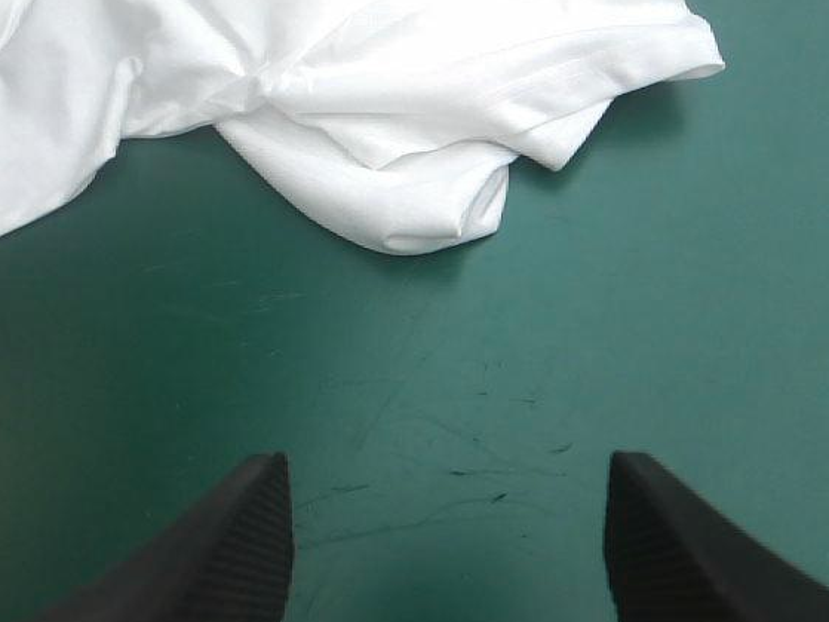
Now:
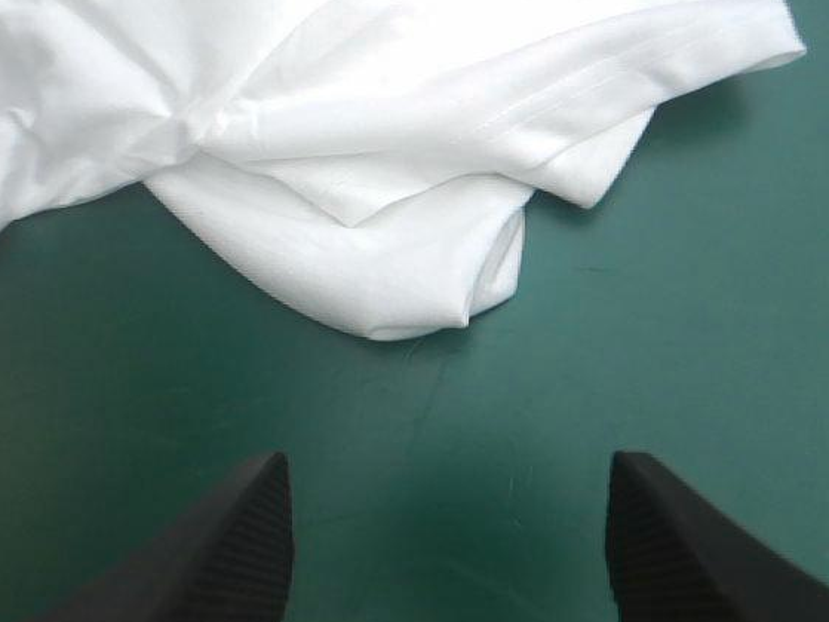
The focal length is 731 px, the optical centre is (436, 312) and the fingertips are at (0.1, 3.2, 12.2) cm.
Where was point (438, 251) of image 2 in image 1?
[440, 185]
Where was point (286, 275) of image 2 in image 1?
[322, 199]
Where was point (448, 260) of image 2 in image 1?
[448, 190]
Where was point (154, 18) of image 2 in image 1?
[239, 3]
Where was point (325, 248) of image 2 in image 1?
[354, 180]
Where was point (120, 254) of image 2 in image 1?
[193, 177]
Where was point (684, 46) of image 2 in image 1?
[635, 54]
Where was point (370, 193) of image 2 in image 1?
[392, 145]
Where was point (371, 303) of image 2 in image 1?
[389, 216]
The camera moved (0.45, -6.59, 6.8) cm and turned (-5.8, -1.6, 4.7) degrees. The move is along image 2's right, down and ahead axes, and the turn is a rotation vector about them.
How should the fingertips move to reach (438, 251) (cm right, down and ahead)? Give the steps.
Match in image 1: (440, 185)
Lens distortion: small
With the camera's turn undone = (440, 185) rotated by (5.8, 1.6, -4.7) degrees = (447, 106)
Disparity in y = 106 − 251 = -145 px
Pixels from centre = 106 − 312 = -206 px
Depth = (focal length × move down − pixels from centre × move ahead) / disparity = (731 × (-6.59) − (-206) × 6.8) / (-145) = (-4817.29 − (-1400.8)) / (-145) = -3416.49 / (-145) = 23.6 cm
Right of the camera = (x − centre x) × depth / focal length = (438 − 436) × 23.6 / 731 = 0.1 cm
Down from the camera = (y − centre y) × depth / focal length = (251 − 312) × 23.6 / 731 = -2.0 cm
Offset = (right, down, depth) − fingertips = (0.1, -2.0, 23.6) − (0.1, 3.2, 12.2) = (0.0, -5.2, 11.4) cm
Between the fingers? no
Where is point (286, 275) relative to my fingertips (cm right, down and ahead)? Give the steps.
Match in image 1: (322, 199)
Lens distortion: small
With the camera's turn undone = (322, 199) rotated by (5.8, 1.6, -4.7) degrees = (329, 132)
Disparity in y = 132 − 275 = -143 px
Pixels from centre = 132 − 312 = -180 px
Depth = (focal length × move down − pixels from centre × move ahead) / disparity = (731 × (-6.59) − (-180) × 6.8) / (-143) = (-4817.29 − (-1224)) / (-143) = -3593.29 / (-143) = 25.1 cm
Right of the camera = (x − centre x) × depth / focal length = (286 − 436) × 25.1 / 731 = -5.2 cm
Down from the camera = (y − centre y) × depth / focal length = (275 − 312) × 25.1 / 731 = -1.3 cm
Offset = (right, down, depth) − fingertips = (-5.2, -1.3, 25.1) − (0.1, 3.2, 12.2) = (-5.3, -4.5, 12.9) cm
Between the fingers? no
